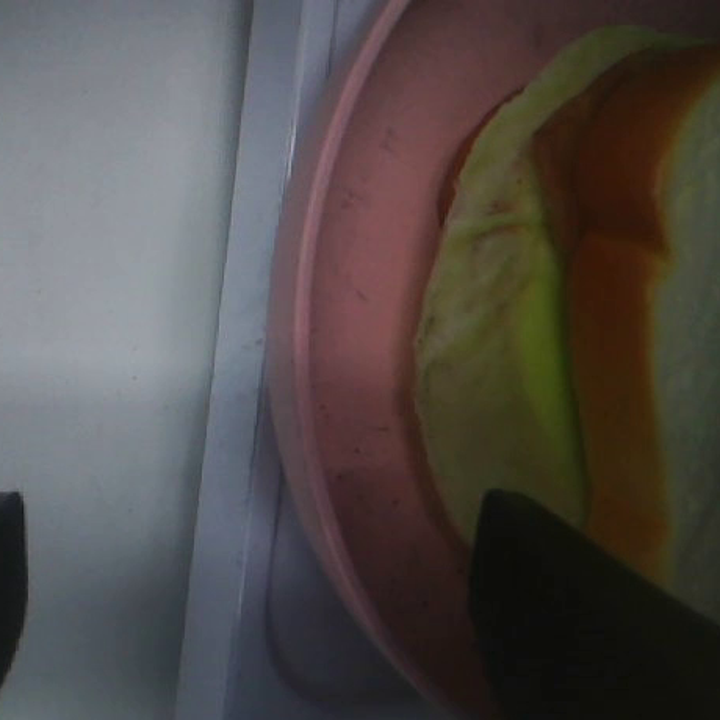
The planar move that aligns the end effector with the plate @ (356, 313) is two centimetres to the right and two centimetres up.
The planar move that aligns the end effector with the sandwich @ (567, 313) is seven centimetres to the right and two centimetres up.
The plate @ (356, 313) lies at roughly seventeen centimetres from the camera.
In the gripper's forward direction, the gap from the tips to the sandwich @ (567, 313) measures six centimetres.
